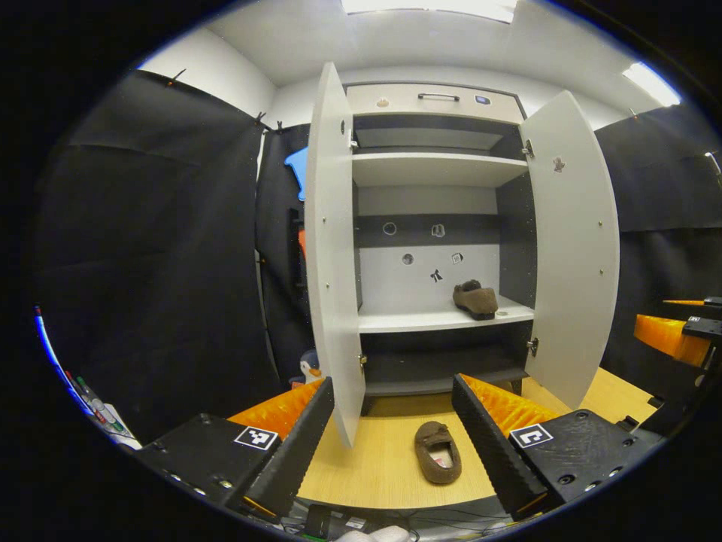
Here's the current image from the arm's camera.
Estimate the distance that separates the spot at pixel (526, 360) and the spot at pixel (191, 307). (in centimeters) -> ~106.9 centimeters.
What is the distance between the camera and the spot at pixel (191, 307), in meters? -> ~0.695 meters.
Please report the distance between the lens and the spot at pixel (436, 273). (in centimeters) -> ~75.9 centimeters.
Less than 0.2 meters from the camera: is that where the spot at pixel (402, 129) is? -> Nope.
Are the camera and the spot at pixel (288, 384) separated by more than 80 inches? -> Nope.
